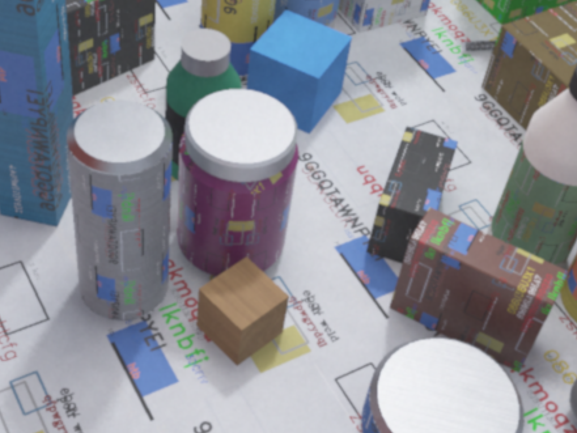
please estimate depth for the can near x=441, y=417
Reply in plain English. The camera depth at the can near x=441, y=417 is 528 mm.
what is distance of point x=199, y=81 to the camera
Reply in plain English. The camera is separated from point x=199, y=81 by 604 mm.
Is point x=244, y=66 nearer than 1000 mm to the camera or not? (Y/N) Y
From this vantage point, how far off is point x=229, y=84? Reply in plain English. The image puts point x=229, y=84 at a depth of 613 mm.
Point x=529, y=11 further away than point x=380, y=400? (Y/N) Y
For point x=317, y=88 and point x=28, y=318, whose distance to the camera is larger? Reply in plain English. In terms of distance to the camera, between point x=317, y=88 and point x=28, y=318 the larger belongs to point x=317, y=88.
How far apart are the can near x=441, y=417 and point x=380, y=400 in real space, point to point? Reply in plain English. Measured point to point, the can near x=441, y=417 and point x=380, y=400 are 34 mm apart.
